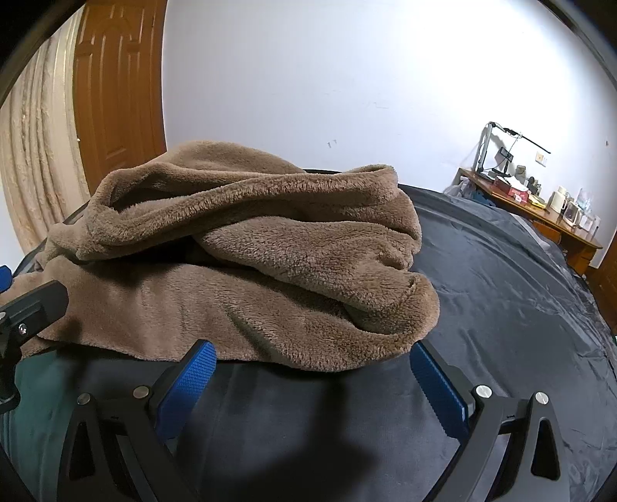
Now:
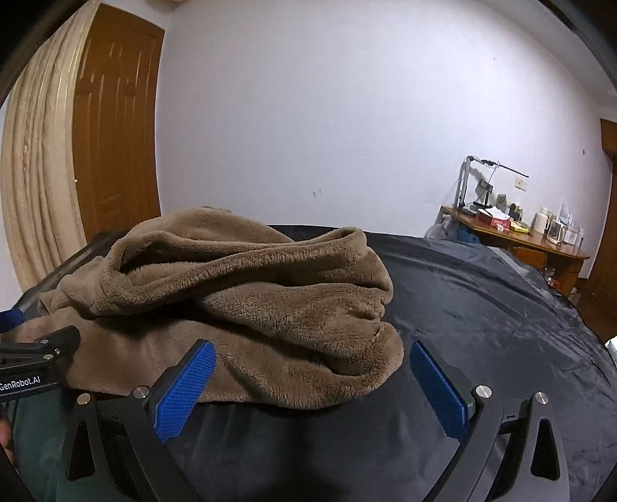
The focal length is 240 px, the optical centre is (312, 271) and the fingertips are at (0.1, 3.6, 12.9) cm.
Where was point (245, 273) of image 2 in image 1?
[256, 205]
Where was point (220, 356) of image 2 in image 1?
[223, 304]
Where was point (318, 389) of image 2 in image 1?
[341, 348]
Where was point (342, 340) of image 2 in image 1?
[373, 289]
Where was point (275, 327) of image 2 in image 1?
[292, 269]
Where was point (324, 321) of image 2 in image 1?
[353, 264]
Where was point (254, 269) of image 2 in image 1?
[268, 199]
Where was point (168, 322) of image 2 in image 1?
[166, 267]
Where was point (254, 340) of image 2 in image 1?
[264, 285]
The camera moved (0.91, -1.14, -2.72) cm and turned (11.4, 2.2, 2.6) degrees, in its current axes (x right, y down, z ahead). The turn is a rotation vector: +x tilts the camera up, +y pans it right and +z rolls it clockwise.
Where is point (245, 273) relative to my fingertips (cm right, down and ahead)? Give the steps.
Same point in image 1: (256, 205)
Lens distortion: too large to triangulate
Depth ≈ 14.9 cm
Right of the camera = (x - centre x) * depth / focal length = (245 - 312) * 14.9 / 240 = -4.2 cm
Down from the camera = (y - centre y) * depth / focal length = (273 - 271) * 14.9 / 240 = 0.1 cm
Offset = (right, down, depth) - fingertips = (-4.2, 0.1, 14.9) - (0.1, 3.6, 12.9) = (-4.3, -3.5, 2.0) cm
Between the fingers? no
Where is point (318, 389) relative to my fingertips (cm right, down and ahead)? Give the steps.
Same point in image 1: (341, 348)
Lens distortion: small
Corrected for the turn = (341, 348) rotated by (-11.4, -2.2, -2.6) degrees = (339, 403)
Disparity in x = 339 - 318 = 21 px
Pixels from centre = 339 - 312 = 27 px
Depth = (focal length * move right - pixels from centre * move ahead) / disparity = (240 * 0.91 - 27 * (-2.72)) / 21 = (218.4 - (-73.44)) / 21 = 291.84 / 21 = 13.9 cm
Right of the camera ≈ 0.4 cm
Down from the camera ≈ 7.5 cm
Offset = (right, down, depth) - fingertips = (0.4, 7.5, 13.9) - (0.1, 3.6, 12.9) = (0.3, 3.9, 1.0) cm
Between the fingers? no
